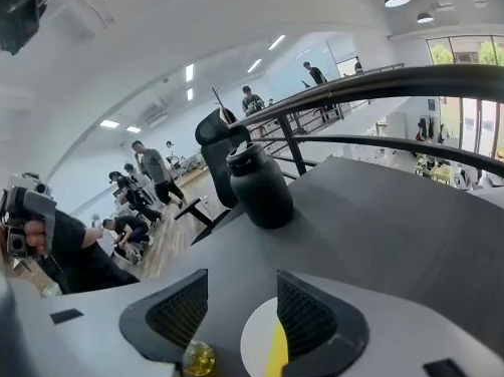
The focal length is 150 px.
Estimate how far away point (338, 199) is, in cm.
34.4
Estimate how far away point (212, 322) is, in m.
0.246
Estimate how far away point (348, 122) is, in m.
2.099
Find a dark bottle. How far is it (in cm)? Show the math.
Location: (258, 184)
Opposite edges: (238, 199), (281, 173)
Apparent size = √((281 - 238)² + (199 - 173)²) = 50 px
Physical size ≈ 11.4 cm
Distance = focal length · physical size / apparent size = 150 · 11.4 / 50 = 34.2 cm
